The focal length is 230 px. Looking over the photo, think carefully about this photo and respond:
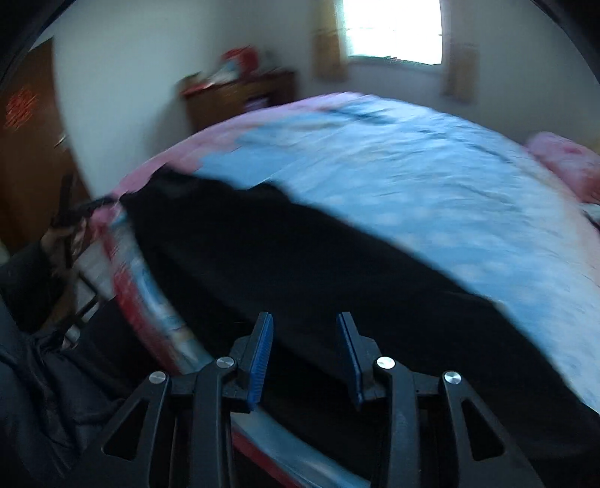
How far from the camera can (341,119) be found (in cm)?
66.6

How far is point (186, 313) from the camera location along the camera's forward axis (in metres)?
0.223

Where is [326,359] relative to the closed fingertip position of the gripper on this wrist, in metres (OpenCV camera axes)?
(0.018, 0.042, 0.036)

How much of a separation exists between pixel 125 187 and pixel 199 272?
19.99 inches

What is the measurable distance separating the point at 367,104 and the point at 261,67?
1857 mm

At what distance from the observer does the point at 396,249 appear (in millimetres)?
238

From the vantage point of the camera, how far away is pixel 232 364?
75 millimetres

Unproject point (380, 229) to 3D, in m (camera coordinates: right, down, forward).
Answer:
(0.099, -0.036, 0.279)

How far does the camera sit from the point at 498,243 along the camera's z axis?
0.781 feet

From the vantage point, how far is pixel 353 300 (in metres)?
0.199

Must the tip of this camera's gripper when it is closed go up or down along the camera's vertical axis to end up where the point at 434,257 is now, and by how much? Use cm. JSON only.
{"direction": "up", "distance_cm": 3.7}

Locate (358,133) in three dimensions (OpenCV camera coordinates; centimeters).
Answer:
(16.0, -34.8, 56.4)

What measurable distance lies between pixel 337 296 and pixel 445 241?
0.540 feet

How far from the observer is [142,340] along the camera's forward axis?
0.784 feet

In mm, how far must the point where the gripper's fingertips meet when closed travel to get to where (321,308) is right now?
72

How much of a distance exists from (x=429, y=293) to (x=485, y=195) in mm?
312

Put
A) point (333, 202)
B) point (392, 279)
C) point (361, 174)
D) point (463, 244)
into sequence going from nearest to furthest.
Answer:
1. point (392, 279)
2. point (463, 244)
3. point (333, 202)
4. point (361, 174)

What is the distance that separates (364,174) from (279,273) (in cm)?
27.1

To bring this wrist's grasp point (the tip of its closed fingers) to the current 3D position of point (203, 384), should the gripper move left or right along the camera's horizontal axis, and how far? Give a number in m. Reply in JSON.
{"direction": "left", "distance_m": 0.034}

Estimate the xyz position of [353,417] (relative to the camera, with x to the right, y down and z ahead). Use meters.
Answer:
(0.037, 0.114, 0.132)

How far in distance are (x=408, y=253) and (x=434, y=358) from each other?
0.121 m

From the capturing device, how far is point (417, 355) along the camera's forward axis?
0.503ft

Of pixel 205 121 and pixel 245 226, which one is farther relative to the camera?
pixel 205 121

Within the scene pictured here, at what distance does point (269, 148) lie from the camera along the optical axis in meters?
0.520

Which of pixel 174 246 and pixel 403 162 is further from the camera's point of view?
pixel 403 162

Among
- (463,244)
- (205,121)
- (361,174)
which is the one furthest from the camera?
(205,121)

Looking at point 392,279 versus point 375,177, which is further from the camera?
point 375,177
